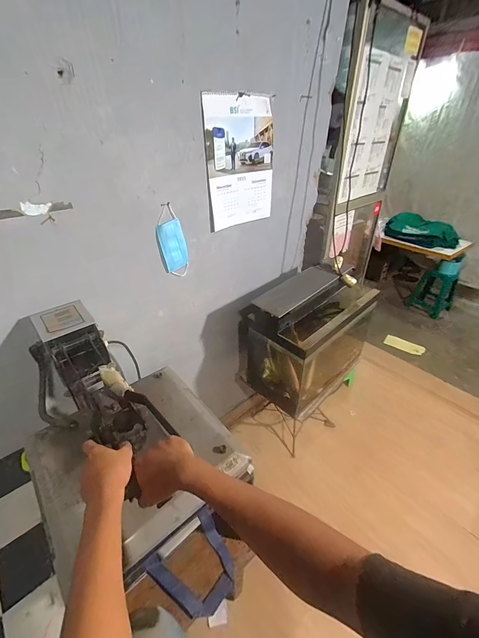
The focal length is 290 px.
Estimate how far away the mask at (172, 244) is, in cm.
100.1
